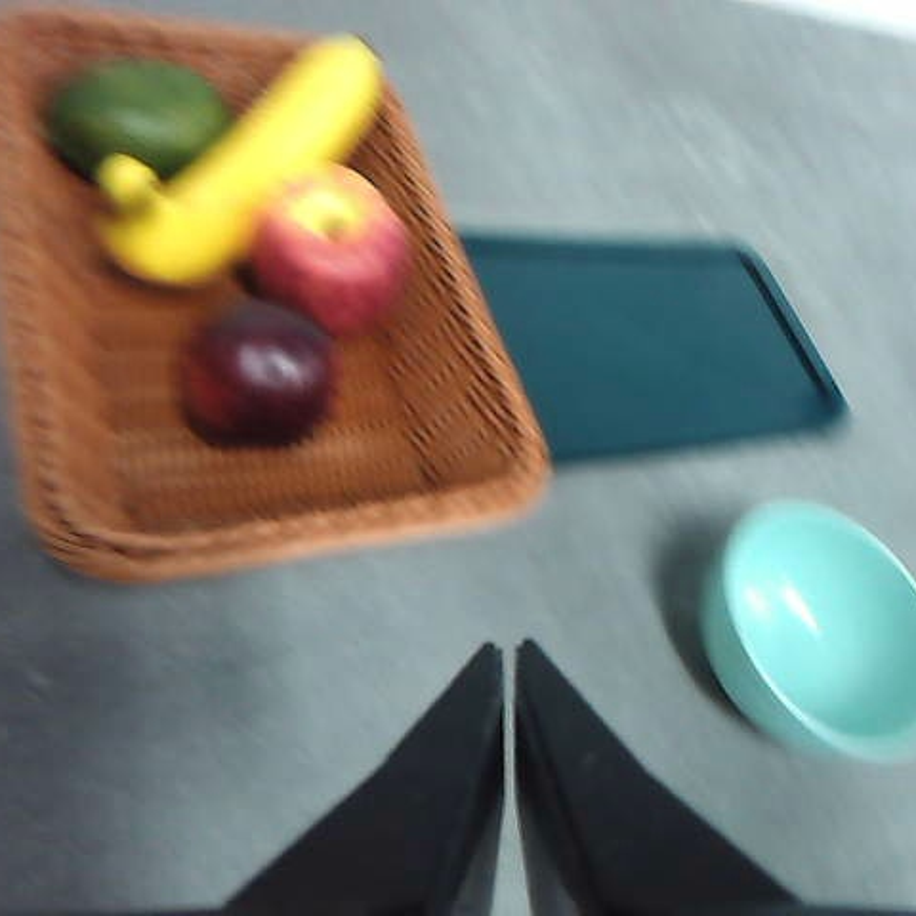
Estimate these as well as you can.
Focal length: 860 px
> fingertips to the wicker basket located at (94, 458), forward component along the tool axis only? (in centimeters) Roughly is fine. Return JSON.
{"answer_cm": 20}
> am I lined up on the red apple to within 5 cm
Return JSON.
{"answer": false}
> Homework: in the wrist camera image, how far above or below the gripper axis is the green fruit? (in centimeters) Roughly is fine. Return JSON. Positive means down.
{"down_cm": -8}
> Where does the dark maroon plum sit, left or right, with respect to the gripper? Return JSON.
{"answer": "left"}
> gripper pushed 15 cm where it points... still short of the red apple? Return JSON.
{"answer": true}
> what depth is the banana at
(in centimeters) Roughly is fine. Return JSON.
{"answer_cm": 40}
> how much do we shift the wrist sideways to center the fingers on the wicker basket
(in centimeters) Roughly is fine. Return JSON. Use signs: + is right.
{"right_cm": -16}
